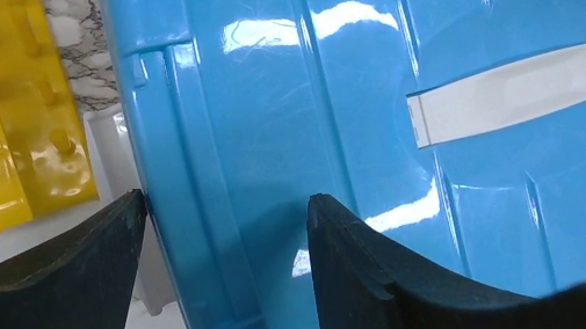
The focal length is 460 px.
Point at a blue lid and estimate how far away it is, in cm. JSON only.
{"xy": [282, 2], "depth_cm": 15.6}
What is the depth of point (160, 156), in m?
0.136
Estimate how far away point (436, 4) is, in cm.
17.8
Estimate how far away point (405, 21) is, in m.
0.172
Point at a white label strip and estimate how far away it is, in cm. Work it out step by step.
Location: (508, 95)
Edge pixels: (508, 64), (525, 120)
Size in the image = sqrt((525 - 508)^2 + (120 - 64)^2) = 59 px
Physical size ≈ 2.5 cm
Distance from the camera = focal length * physical size / size in the image = 460 * 2.5 / 59 = 19.5 cm
